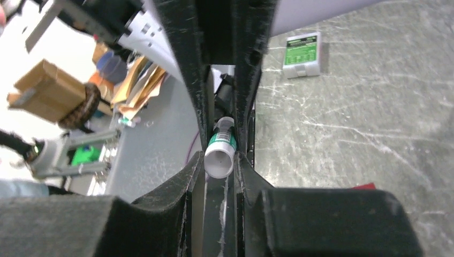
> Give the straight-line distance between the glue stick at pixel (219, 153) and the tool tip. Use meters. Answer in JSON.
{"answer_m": 0.013}
